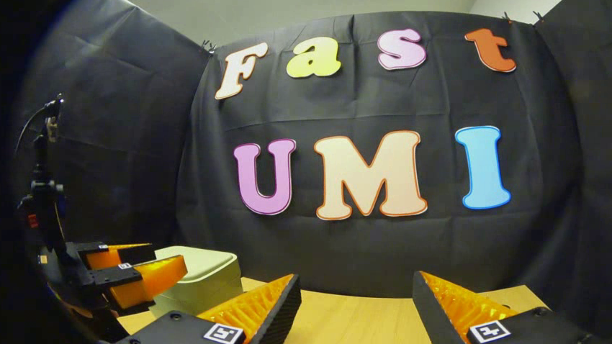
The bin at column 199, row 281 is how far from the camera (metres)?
0.322 metres.
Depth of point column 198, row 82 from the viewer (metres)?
1.122 metres.
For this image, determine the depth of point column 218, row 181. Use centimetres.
97.0 centimetres.
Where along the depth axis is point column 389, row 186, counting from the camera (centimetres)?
67.2 centimetres.
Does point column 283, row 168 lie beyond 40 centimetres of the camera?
Yes.
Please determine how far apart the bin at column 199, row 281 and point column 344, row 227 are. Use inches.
19.9 inches.
